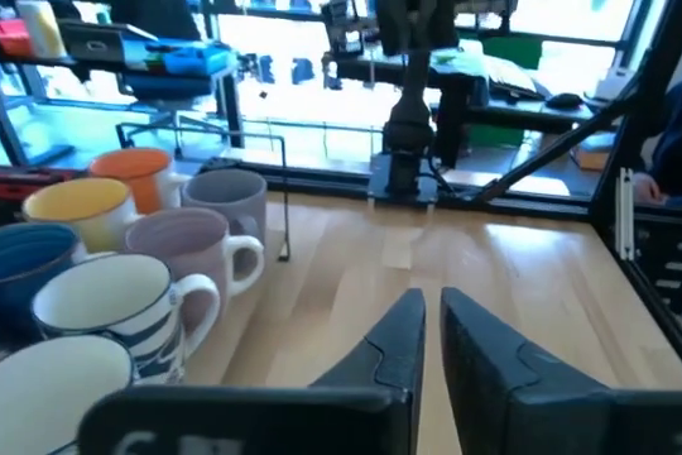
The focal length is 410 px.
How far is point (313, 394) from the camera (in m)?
0.04
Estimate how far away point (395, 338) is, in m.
0.07
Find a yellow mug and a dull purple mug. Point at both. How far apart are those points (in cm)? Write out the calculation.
Yellow mug: pixel (86, 202), depth ≈ 41.8 cm
Dull purple mug: pixel (181, 235), depth ≈ 40.2 cm
Gap in the image plane ≈ 11.2 cm
Depth gap = 41.8 - 40.2 = 1.6 cm
Distance = sqrt(gap in the image plane^2 + depth gap^2) = sqrt(11.2^2 + 1.6^2) = 11.3 cm
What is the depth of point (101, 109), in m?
3.14
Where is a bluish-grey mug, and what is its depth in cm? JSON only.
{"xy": [32, 250], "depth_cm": 35.9}
